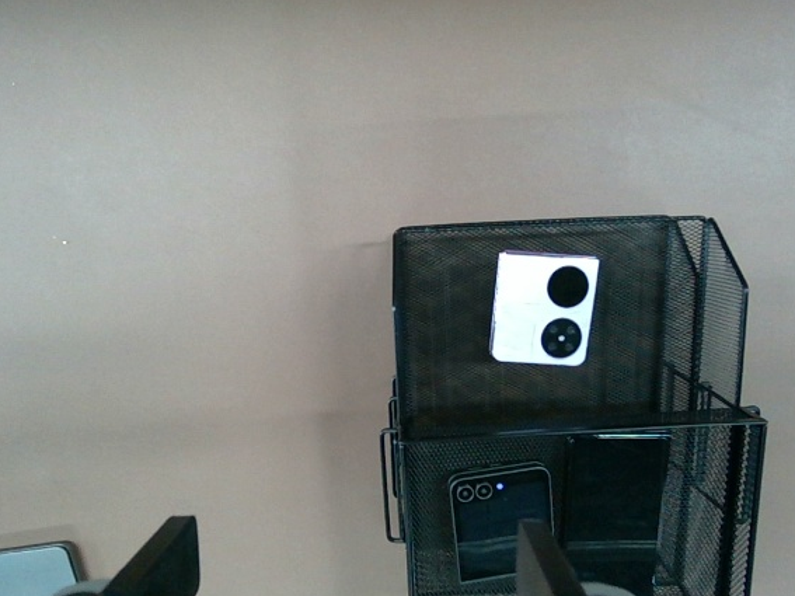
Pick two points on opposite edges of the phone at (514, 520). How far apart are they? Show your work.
Actual size ≈ 7.2 cm
Opposite edges: (453, 527), (553, 516)
Apparent size = √((553 - 453)² + (527 - 516)²) = 101 px
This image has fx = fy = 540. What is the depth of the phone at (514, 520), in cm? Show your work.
Distance from the camera = focal length × actual size / apparent size = 540 × 7.2 / 101 = 38.5 cm
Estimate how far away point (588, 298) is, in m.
0.408
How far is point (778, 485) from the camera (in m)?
0.532
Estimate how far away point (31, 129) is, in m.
0.464
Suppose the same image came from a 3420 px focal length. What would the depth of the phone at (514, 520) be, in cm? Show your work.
Distance from the camera = focal length × actual size / apparent size = 3420 × 7.2 / 101 = 243.8 cm
